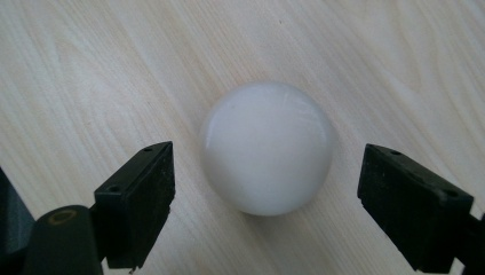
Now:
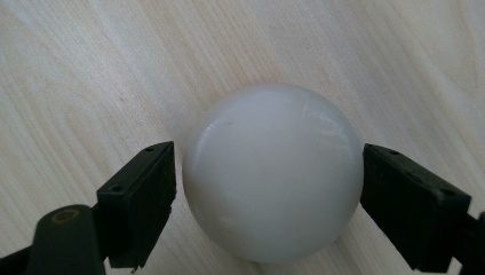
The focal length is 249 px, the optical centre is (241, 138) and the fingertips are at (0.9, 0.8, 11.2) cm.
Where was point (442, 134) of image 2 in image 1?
[399, 123]
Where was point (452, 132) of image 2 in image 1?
[407, 121]
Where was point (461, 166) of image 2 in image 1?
[418, 148]
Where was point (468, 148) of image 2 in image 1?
[421, 133]
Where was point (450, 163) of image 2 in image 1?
[409, 146]
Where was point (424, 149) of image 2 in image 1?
[387, 135]
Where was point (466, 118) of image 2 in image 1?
[416, 110]
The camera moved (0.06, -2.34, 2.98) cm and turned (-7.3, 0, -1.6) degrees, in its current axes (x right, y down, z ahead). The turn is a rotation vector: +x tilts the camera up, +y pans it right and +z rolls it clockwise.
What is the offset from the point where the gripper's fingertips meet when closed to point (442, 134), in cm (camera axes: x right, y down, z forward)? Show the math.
Same point in image 1: (399, 123)
Lens distortion: small
Without the rotation = (399, 123) rotated by (7.3, 0, 1.6) degrees = (402, 95)
Shift in x = 402 - 442 = -40 px
Pixels from centre = 402 - 241 = 161 px
Depth = (focal length · move right - pixels from centre · move ahead) / shift = (249 · 0.06 - 161 · 2.98) / (-40) = (14.94 - 479.78) / (-40) = -464.84 / (-40) = 11.6 cm
Right of the camera = (x - centre x) · depth / focal length = (442 - 241) · 11.6 / 249 = 9.4 cm
Down from the camera = (y - centre y) · depth / focal length = (134 - 138) · 11.6 / 249 = -0.2 cm
From the fingertips = (right, down, depth) - fingertips = (9.4, -0.2, 11.6) - (0.9, 0.8, 11.2) = (8.5, -1.0, 0.4) cm
Between the fingers? no
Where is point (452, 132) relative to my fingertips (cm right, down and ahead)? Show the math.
Same point in image 1: (407, 121)
Lens distortion: small
Without the rotation = (407, 121) rotated by (7.3, 0, 1.6) degrees = (410, 93)
Shift in x = 410 - 452 = -42 px
Pixels from centre = 410 - 241 = 169 px
Depth = (focal length · move right - pixels from centre · move ahead) / shift = (249 · 0.06 - 169 · 2.98) / (-42) = (14.94 - 503.62) / (-42) = -488.68 / (-42) = 11.6 cm
Right of the camera = (x - centre x) · depth / focal length = (452 - 241) · 11.6 / 249 = 9.8 cm
Down from the camera = (y - centre y) · depth / focal length = (132 - 138) · 11.6 / 249 = -0.3 cm
From the fingertips = (right, down, depth) - fingertips = (9.8, -0.3, 11.6) - (0.9, 0.8, 11.2) = (8.9, -1.1, 0.4) cm
Between the fingers? no
